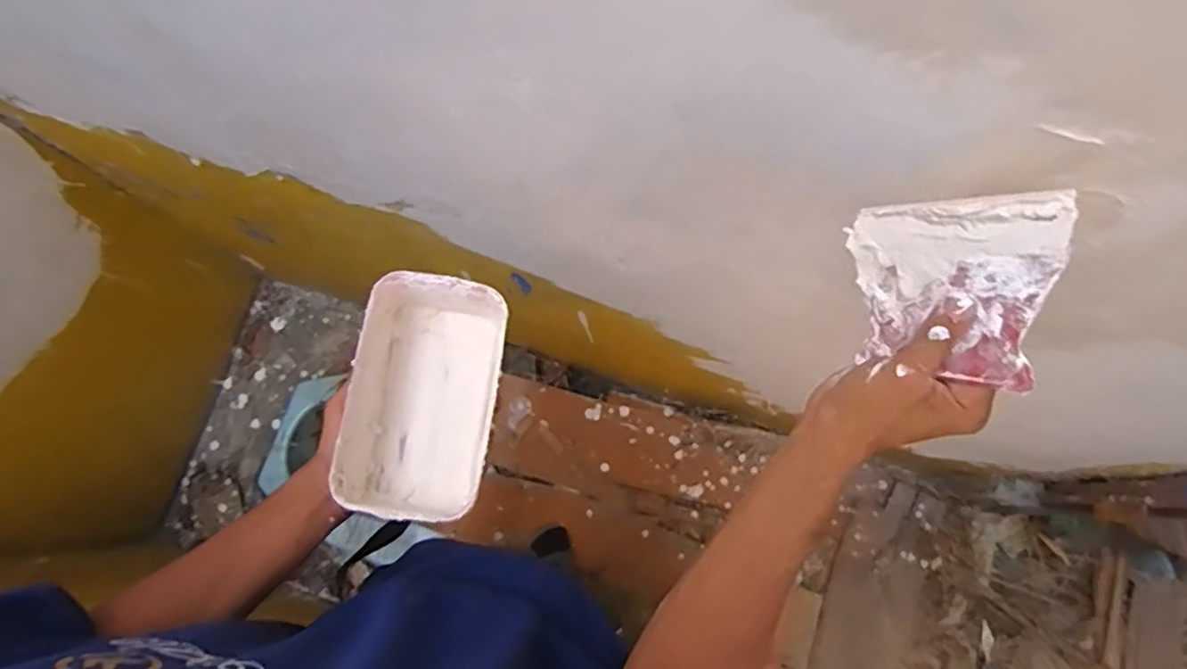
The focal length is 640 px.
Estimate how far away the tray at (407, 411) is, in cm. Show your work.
Edges: (445, 276), (396, 520)
True span ≈ 20.7 cm
Apparent span = √((445 - 396)² + (520 - 276)²) = 249 px
Distance from the camera = focal length · true span / apparent span = 640 · 20.7 / 249 = 53.2 cm
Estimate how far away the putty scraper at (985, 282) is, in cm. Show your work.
Edges: (845, 246), (1070, 246)
True span ≈ 13.4 cm
Apparent span = 1070 - 845 = 225 px
Distance from the camera = focal length · true span / apparent span = 640 · 13.4 / 225 = 38.1 cm
